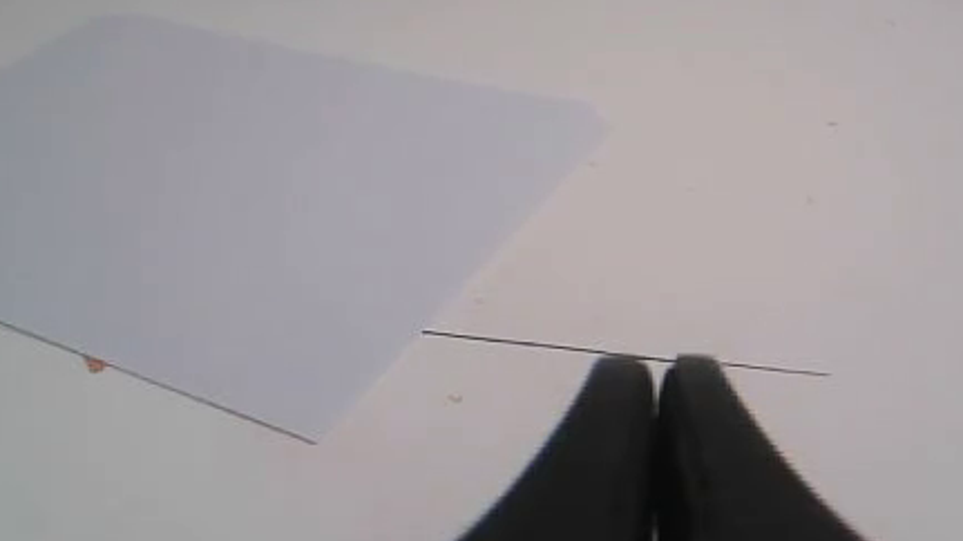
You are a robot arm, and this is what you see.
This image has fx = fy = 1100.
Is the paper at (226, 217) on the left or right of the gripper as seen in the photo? The lateral correction needed for the paper at (226, 217) is to the left.
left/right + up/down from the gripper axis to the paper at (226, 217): In the gripper's frame, pointing the fingers straight at the paper at (226, 217) calls for a shift of 16.3cm left and 9.4cm down.
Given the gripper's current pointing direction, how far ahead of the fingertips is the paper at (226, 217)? The approach-axis offset between the TCP and the paper at (226, 217) is 31.1cm.
